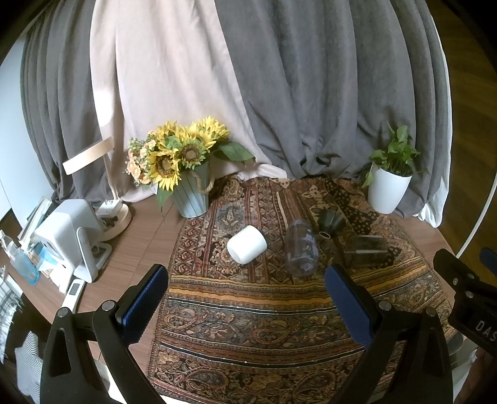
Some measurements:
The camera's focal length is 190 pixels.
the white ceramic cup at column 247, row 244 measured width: 8.0 cm
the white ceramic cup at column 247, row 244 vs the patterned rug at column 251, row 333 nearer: the patterned rug
